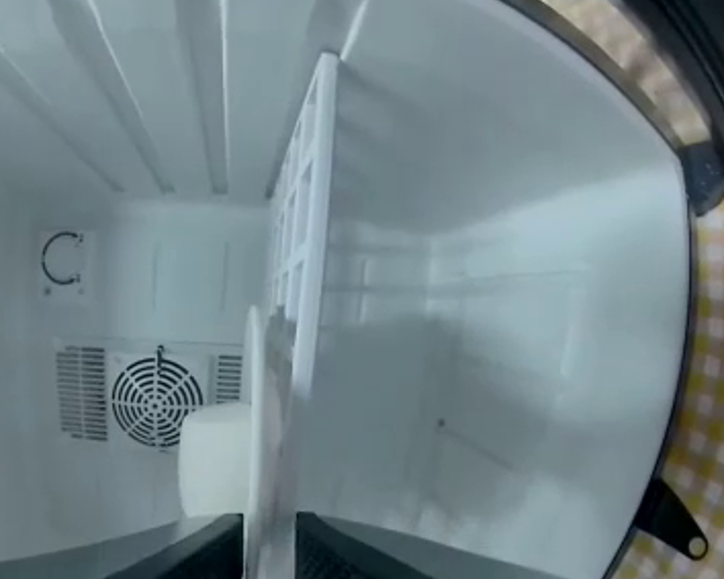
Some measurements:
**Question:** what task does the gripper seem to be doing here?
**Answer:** handling a white object inside an appliance

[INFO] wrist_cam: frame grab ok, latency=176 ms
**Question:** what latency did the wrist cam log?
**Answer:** The wrist cam logged a latency of 176 ms.

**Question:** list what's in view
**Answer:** A white appliance interior with a slotted divider, a round vent, a dial marking, a white object near the dark gripper jaws, and checkered cloth outside.

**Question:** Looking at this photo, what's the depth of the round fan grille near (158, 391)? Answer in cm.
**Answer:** Somewhere near 20.3 cm.

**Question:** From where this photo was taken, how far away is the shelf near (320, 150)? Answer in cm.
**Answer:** It's 10.0 cm away.

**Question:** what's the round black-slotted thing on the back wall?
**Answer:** a fan grille

